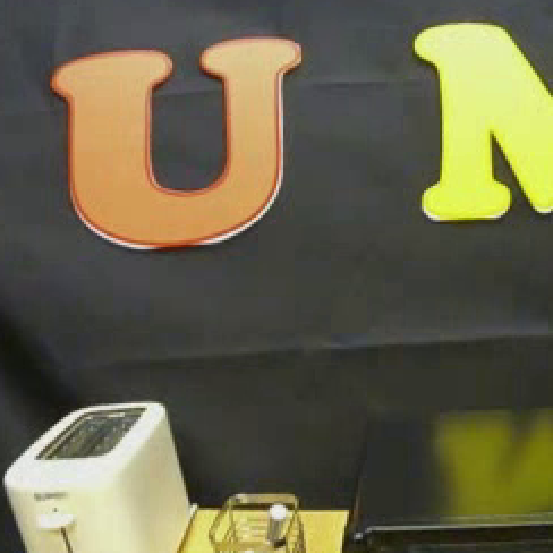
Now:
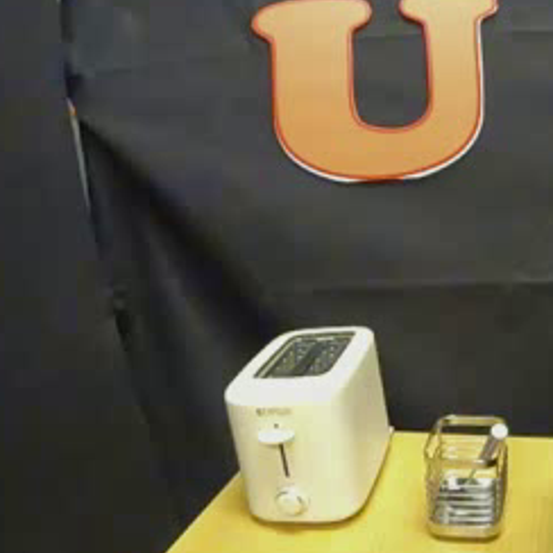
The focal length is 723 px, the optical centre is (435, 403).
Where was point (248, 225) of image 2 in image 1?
[44, 296]
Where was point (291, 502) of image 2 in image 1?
out of view
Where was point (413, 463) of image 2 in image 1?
[204, 544]
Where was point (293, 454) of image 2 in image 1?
[76, 538]
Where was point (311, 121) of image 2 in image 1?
[107, 184]
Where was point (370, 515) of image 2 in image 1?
out of view
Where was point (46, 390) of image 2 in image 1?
out of view
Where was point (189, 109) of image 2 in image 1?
out of view
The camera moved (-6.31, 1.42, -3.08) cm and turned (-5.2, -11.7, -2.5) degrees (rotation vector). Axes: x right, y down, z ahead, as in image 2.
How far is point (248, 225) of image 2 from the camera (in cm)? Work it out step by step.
In image 1: (44, 296)
Lens distortion: too large to triangulate
Depth: about 86.9 cm
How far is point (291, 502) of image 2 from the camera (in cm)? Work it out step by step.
In image 1: out of view, so can't triangulate
Depth: about 67.9 cm
